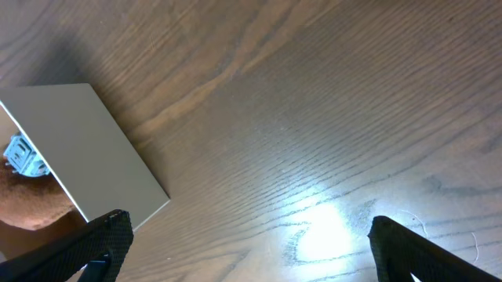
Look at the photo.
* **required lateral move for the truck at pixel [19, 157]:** Left
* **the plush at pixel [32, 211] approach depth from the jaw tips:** 6.6in
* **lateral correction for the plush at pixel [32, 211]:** Left
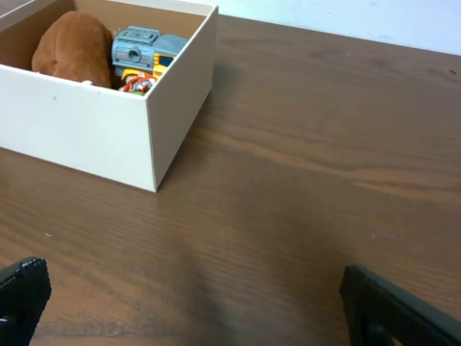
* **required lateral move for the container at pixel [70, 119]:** Left
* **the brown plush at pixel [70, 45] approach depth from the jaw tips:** 10.4in
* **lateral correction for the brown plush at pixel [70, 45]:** Left
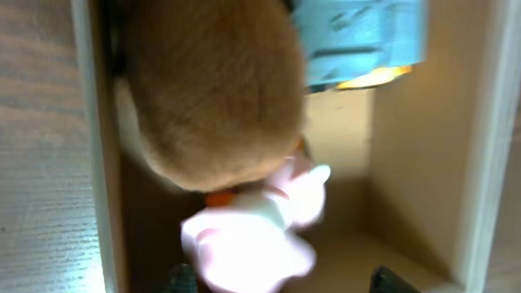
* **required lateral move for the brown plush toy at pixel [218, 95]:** Left
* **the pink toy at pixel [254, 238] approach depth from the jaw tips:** 2.0in
